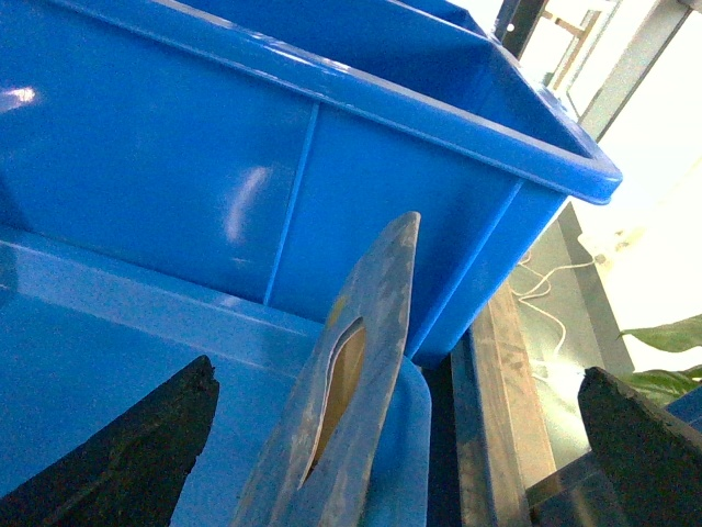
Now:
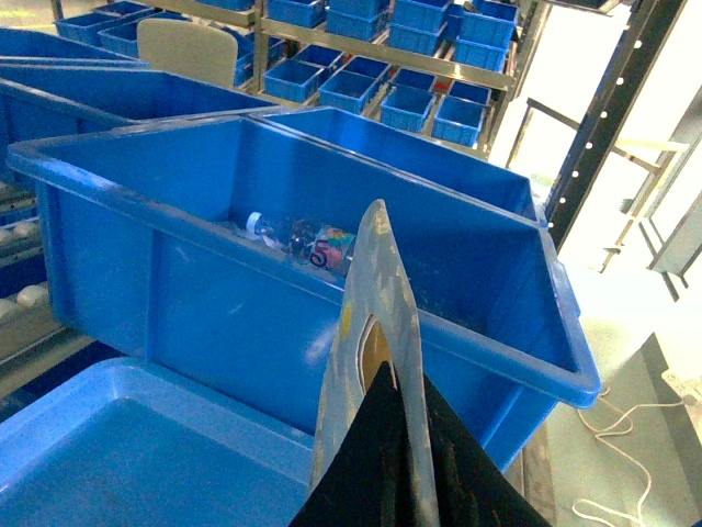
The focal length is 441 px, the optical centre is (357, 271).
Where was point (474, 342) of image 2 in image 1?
[460, 117]
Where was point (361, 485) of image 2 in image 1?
on the gripper
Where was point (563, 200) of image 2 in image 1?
[511, 28]
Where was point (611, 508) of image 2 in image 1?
[532, 361]
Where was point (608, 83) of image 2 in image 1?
out of view
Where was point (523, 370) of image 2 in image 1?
[527, 155]
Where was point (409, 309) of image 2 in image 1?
moved
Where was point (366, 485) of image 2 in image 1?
on the gripper
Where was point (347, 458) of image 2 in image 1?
on the gripper
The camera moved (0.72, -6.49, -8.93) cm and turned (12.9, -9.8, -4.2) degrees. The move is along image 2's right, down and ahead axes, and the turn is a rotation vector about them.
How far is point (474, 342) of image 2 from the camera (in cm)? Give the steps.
In image 1: (460, 117)
Lens distortion: small
With the camera's turn undone = (460, 117) rotated by (-12.9, 9.8, 4.2) degrees = (544, 227)
Disparity in y = 227 - 342 = -115 px
Pixels from centre = 227 - 271 = -44 px
Depth = (focal length * move down - pixels from centre * move ahead) / disparity = (441 * (-6.49) - (-44) * (-8.93)) / (-115) = (-2862.09 - 392.92) / (-115) = -3255.01 / (-115) = 28.3 cm
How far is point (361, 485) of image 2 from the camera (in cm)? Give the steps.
In image 1: it moves with the camera, so can't triangulate
Depth ≈ 6.3 cm
